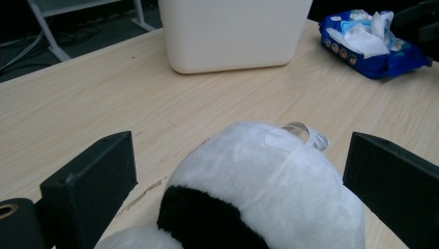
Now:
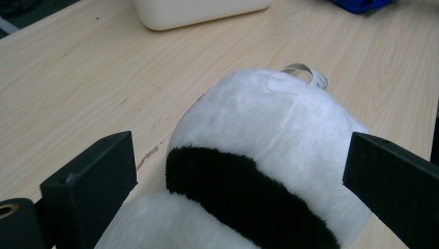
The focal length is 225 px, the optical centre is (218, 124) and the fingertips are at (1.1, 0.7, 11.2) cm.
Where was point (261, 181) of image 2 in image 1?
[243, 231]
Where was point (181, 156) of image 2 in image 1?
[175, 194]
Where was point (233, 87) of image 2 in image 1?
[233, 137]
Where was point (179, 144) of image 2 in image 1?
[176, 183]
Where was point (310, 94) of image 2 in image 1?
[303, 154]
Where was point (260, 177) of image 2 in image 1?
[243, 228]
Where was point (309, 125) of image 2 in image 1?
[296, 183]
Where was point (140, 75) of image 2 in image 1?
[159, 111]
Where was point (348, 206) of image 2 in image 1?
out of view
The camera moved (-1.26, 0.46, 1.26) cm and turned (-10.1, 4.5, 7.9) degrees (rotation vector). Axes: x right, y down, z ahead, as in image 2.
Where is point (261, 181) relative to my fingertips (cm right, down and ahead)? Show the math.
Same point in image 1: (243, 231)
Lens distortion: small
Without the rotation = (243, 231) rotated by (10.1, -4.5, -7.9) degrees = (235, 182)
Parallax in x = 235 - 261 = -26 px
Pixels from centre = 235 - 218 = 17 px
Depth = (focal length * move right - pixels from centre * move ahead) / parallax = (225 * (-1.26) - 17 * 1.26) / (-26) = (-283.5 - 21.42) / (-26) = -304.92 / (-26) = 11.7 cm
Right of the camera = (x - centre x) * depth / focal length = (261 - 218) * 11.7 / 225 = 2.2 cm
Down from the camera = (y - centre y) * depth / focal length = (181 - 124) * 11.7 / 225 = 3.0 cm
From the fingertips = (right, down, depth) - fingertips = (2.2, 3.0, 11.7) - (1.1, 0.7, 11.2) = (1.1, 2.3, 0.5) cm
Would closing now pinch that exact spot? no
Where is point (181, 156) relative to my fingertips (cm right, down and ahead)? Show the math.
Same point in image 1: (175, 194)
Lens distortion: small
Without the rotation = (175, 194) rotated by (10.1, -4.5, -7.9) degrees = (166, 159)
Parallax in x = 166 - 181 = -15 px
Pixels from centre = 166 - 218 = -52 px
Depth = (focal length * move right - pixels from centre * move ahead) / parallax = (225 * (-1.26) - (-52) * 1.26) / (-15) = (-283.5 - (-65.52)) / (-15) = -217.98 / (-15) = 14.5 cm
Right of the camera = (x - centre x) * depth / focal length = (181 - 218) * 14.5 / 225 = -2.4 cm
Down from the camera = (y - centre y) * depth / focal length = (156 - 124) * 14.5 / 225 = 2.1 cm
From the fingertips = (right, down, depth) - fingertips = (-2.4, 2.1, 14.5) - (1.1, 0.7, 11.2) = (-3.5, 1.4, 3.3) cm
Would closing now pinch that exact spot? no
